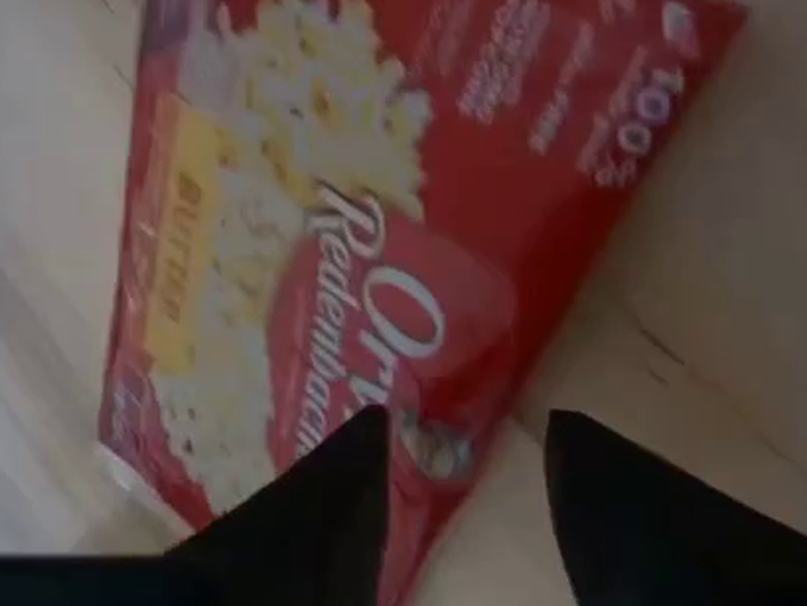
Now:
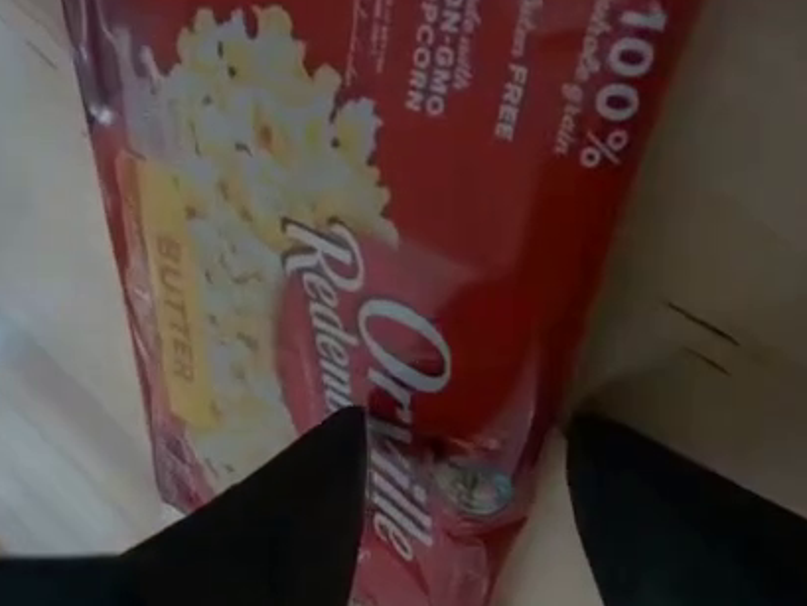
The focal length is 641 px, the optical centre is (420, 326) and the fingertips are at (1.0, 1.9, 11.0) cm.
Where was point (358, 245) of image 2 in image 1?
[383, 217]
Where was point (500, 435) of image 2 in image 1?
[470, 407]
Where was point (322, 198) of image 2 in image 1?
[361, 170]
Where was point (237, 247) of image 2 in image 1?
[263, 200]
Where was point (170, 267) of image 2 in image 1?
[186, 208]
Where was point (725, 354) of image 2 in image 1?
[666, 368]
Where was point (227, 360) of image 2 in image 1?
[220, 305]
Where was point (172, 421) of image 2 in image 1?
[139, 357]
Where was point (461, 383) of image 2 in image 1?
[447, 355]
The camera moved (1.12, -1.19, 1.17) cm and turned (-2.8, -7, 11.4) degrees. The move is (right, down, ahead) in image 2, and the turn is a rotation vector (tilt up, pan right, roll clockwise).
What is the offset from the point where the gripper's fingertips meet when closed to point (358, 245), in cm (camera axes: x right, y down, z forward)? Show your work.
Match in image 1: (383, 217)
Lens distortion: small
Without the rotation = (383, 217) rotated by (2.8, 7, -11.4) degrees = (437, 187)
Parallax in x = 437 − 358 = 79 px
Pixels from centre = 437 − 420 = 17 px
Depth = (focal length × move right − pixels from centre × move ahead) / parallax = (641 × 1.12 − 17 × 1.17) / 79 = (717.92 − 19.89) / 79 = 698.03 / 79 = 8.8 cm
Right of the camera = (x − centre x) × depth / focal length = (358 − 420) × 8.8 / 641 = -0.9 cm
Down from the camera = (y − centre y) × depth / focal length = (245 − 326) × 8.8 / 641 = -1.1 cm
Offset = (right, down, depth) − fingertips = (-0.9, -1.1, 8.8) − (1.0, 1.9, 11.0) = (-1.9, -3.0, -2.2) cm
Is that point where the fingertips would close? no
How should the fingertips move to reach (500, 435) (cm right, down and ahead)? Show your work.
Match in image 1: (470, 407)
Lens distortion: small
Without the rotation = (470, 407) rotated by (2.8, 7, -11.4) degrees = (561, 357)
Parallax in y = 357 − 435 = -78 px
Pixels from centre = 357 − 326 = 31 px
Depth = (focal length × move down − pixels from centre × move ahead) / parallax = (641 × (-1.19) − 31 × 1.17) / (-78) = (-762.79 − 36.27) / (-78) = -799.06 / (-78) = 10.2 cm
Right of the camera = (x − centre x) × depth / focal length = (500 − 420) × 10.2 / 641 = 1.3 cm
Down from the camera = (y − centre y) × depth / focal length = (435 − 326) × 10.2 / 641 = 1.7 cm
Offset = (right, down, depth) − fingertips = (1.3, 1.7, 10.2) − (1.0, 1.9, 11.0) = (0.3, -0.2, -0.8) cm
Is that point where the fingertips would close? yes
